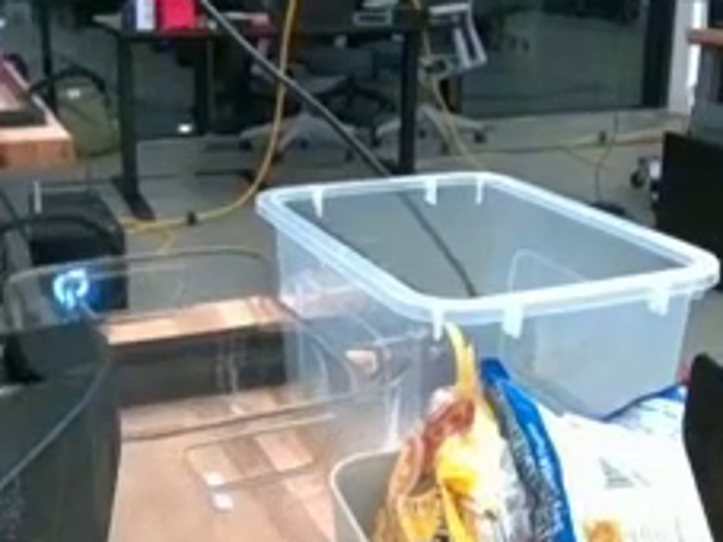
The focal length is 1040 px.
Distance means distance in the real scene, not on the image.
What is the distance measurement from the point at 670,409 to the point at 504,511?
0.363 feet

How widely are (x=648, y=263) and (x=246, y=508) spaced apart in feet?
0.866

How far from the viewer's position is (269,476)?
2.058 feet

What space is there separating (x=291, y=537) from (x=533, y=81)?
545.7 centimetres

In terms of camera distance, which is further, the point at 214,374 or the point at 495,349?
the point at 214,374

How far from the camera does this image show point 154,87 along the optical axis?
491.3 centimetres

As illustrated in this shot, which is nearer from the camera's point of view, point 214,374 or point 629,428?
point 629,428

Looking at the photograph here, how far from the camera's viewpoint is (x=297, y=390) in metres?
0.730

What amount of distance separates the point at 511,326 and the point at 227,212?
380.2 cm

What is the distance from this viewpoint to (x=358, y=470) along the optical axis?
1.546 feet

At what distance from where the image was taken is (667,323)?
0.525 m

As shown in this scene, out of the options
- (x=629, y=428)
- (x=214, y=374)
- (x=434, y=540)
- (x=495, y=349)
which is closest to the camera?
(x=434, y=540)

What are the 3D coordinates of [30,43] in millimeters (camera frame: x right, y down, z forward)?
(-1481, -1019, 4555)

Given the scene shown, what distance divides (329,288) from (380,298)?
0.078m

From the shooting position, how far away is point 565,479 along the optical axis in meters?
0.401

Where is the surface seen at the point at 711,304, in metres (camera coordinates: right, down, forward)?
(1.139, 0.106, 3.416)

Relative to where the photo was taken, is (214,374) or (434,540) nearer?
(434,540)

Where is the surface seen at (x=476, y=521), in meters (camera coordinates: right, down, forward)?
(0.044, 0.095, 0.402)

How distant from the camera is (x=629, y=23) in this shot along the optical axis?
5.853m

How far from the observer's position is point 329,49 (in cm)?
480.1

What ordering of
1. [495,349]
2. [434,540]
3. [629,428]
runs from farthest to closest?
[495,349]
[629,428]
[434,540]

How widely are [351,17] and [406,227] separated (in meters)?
3.982

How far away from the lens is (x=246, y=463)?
640mm
